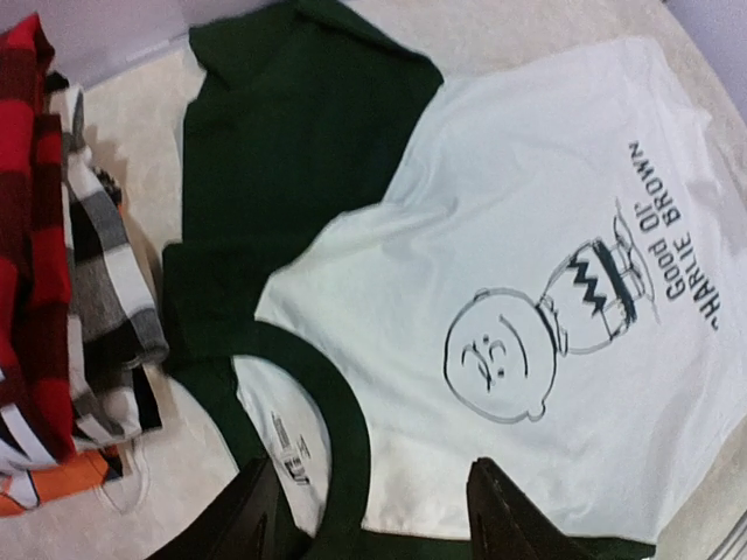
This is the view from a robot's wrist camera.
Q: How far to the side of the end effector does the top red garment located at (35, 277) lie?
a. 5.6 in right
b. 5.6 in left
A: b.
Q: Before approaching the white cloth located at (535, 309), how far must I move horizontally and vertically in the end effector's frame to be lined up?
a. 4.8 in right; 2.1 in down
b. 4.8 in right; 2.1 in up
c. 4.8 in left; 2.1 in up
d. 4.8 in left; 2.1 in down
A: a.
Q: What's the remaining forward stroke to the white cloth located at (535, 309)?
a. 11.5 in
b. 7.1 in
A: b.
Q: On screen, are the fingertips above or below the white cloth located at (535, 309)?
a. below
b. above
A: a.
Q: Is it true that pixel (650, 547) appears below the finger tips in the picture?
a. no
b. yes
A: b.
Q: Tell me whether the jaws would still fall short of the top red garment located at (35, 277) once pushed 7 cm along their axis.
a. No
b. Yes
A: a.
